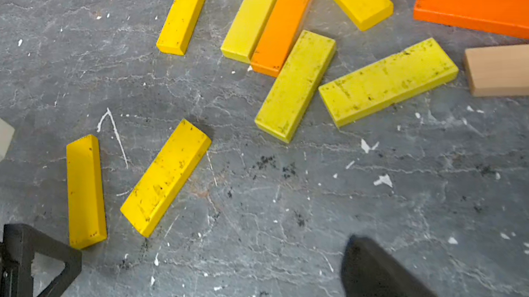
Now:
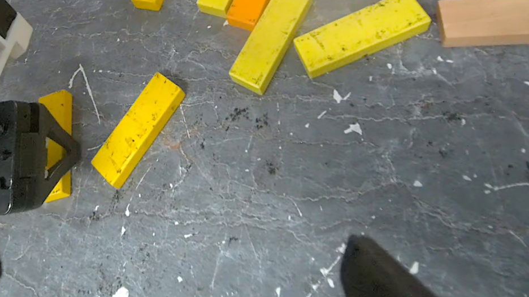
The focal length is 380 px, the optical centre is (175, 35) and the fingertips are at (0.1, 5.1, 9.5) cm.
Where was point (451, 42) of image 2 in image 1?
[480, 92]
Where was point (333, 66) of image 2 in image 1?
[359, 115]
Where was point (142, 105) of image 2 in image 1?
[169, 152]
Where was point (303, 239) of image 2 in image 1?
[335, 296]
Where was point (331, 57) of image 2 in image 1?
[357, 106]
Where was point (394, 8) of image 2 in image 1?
[420, 57]
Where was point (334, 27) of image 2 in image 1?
[360, 76]
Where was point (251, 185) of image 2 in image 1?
[280, 237]
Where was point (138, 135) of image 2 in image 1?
[166, 182]
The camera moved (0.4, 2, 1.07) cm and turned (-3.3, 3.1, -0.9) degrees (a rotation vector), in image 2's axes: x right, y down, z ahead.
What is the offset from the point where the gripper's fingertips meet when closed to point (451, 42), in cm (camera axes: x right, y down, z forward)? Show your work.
Match in image 1: (480, 92)
Lens distortion: small, but non-square pixels can throw off triangulation
Depth by eye ≈ 26.1 cm
Right of the camera ≈ 19.1 cm
Down from the camera ≈ 0.4 cm
From the fingertips = (right, down, depth) − fingertips = (19.1, 0.4, 26.1) − (0.1, 5.1, 9.5) = (19.0, -4.7, 16.6) cm
Between the fingers? no
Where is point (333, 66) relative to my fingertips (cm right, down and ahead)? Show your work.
Match in image 1: (359, 115)
Lens distortion: small, but non-square pixels can throw off triangulation
Depth by eye ≈ 28.5 cm
Right of the camera ≈ 11.9 cm
Down from the camera ≈ 2.1 cm
From the fingertips = (right, down, depth) − fingertips = (11.9, 2.1, 28.5) − (0.1, 5.1, 9.5) = (11.8, -3.0, 19.0) cm
Between the fingers? no
